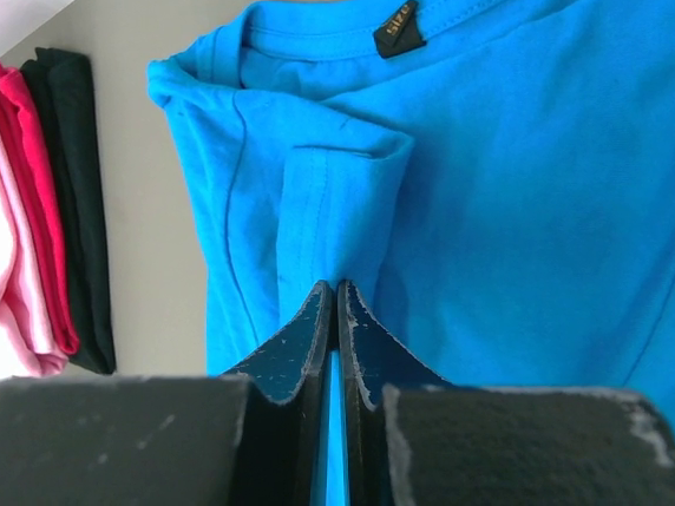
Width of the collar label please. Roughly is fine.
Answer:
15 millimeters wide.
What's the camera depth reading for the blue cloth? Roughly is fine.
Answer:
Depth: 166 millimeters.
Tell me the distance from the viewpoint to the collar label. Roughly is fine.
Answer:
It's about 158 millimeters away.
